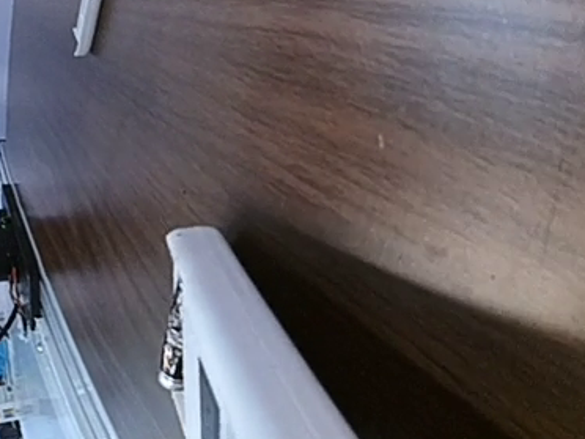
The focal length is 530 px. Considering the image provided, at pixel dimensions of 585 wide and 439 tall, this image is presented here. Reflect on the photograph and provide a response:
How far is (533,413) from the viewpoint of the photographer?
76mm

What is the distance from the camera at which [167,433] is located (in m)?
0.204

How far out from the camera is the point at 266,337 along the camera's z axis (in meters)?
0.090

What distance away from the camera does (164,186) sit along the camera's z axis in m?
0.180

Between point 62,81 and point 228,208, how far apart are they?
216 millimetres

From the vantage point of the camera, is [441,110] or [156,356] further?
[156,356]

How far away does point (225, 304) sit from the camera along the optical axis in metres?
0.101

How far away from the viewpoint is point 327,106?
10.9cm

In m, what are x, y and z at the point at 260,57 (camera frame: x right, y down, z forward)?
(-0.008, -0.040, 0.128)

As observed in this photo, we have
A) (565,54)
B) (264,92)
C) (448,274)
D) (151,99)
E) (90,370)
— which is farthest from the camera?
(90,370)

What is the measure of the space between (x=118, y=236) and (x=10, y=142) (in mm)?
394

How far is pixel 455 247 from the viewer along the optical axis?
8.7 cm

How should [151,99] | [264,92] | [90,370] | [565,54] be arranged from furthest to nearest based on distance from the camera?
[90,370] → [151,99] → [264,92] → [565,54]

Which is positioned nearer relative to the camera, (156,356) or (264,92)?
(264,92)

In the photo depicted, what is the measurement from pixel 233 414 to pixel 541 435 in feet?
0.161

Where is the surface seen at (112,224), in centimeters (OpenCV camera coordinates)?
(-8.2, 0.2, 23.3)

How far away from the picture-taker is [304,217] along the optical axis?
12.0cm

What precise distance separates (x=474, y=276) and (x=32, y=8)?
452mm

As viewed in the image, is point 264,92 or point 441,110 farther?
point 264,92

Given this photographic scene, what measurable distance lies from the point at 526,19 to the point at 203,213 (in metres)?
0.110

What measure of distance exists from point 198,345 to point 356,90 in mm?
58

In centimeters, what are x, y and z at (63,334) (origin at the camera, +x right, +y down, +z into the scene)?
(-16.8, 8.5, 36.3)

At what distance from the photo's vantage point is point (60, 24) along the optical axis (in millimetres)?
307
